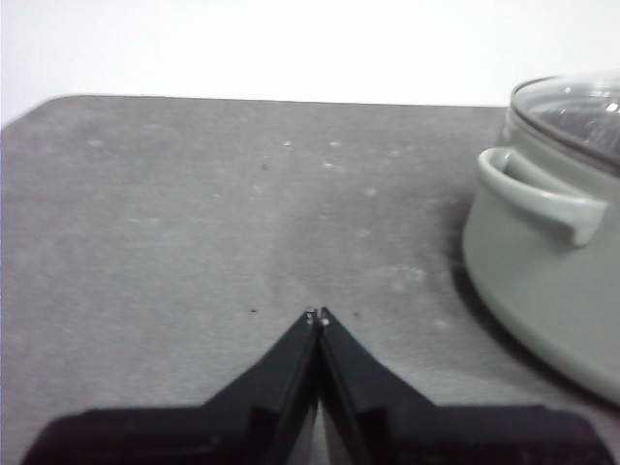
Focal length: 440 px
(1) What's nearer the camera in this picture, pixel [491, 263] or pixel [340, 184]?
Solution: Pixel [491, 263]
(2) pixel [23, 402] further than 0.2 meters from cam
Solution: Yes
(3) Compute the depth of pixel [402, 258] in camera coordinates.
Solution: About 0.373 meters
